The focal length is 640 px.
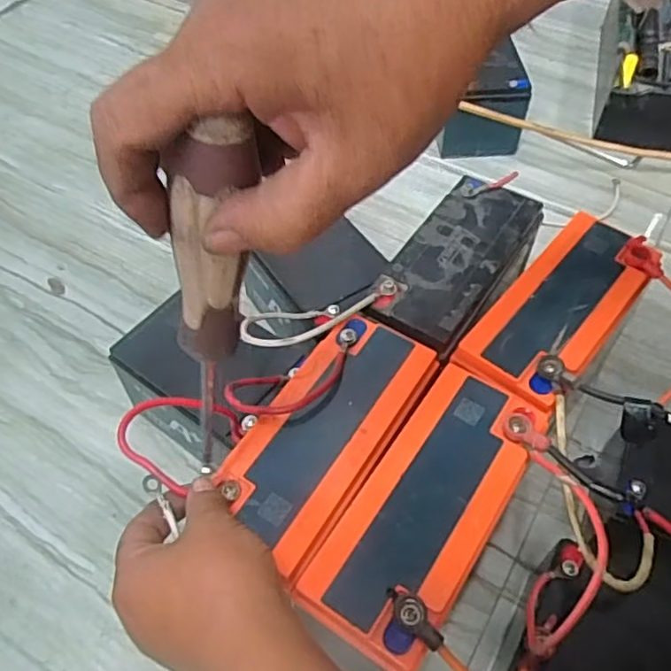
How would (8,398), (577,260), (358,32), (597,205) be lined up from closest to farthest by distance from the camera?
(358,32), (577,260), (8,398), (597,205)

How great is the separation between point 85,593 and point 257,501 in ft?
0.790

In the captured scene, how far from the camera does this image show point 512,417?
0.405 metres

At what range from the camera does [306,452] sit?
401 millimetres

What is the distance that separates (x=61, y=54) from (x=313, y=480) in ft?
3.024

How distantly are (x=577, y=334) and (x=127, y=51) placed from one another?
2.855 feet

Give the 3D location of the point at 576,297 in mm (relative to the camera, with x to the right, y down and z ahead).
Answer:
(180, -28, 473)

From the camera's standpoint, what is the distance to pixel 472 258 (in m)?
0.495

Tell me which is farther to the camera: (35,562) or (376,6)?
(35,562)

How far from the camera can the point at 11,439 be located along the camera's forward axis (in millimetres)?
598

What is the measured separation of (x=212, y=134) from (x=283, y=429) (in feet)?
0.800

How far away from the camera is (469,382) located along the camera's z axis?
42.9 cm

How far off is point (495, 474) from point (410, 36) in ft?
0.917

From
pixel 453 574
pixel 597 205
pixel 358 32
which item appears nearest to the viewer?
pixel 358 32

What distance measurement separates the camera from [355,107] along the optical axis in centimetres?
19.0

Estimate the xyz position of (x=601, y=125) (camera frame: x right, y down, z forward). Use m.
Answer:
(0.338, -0.267, 0.807)

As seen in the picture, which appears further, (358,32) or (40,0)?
(40,0)

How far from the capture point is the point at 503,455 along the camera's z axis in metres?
0.398

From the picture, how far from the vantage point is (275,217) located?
0.199m

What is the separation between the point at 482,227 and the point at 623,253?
0.359 feet

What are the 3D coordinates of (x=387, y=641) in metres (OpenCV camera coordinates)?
(0.028, 0.163, 0.338)

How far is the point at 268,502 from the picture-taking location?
378mm

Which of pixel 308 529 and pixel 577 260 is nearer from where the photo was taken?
pixel 308 529
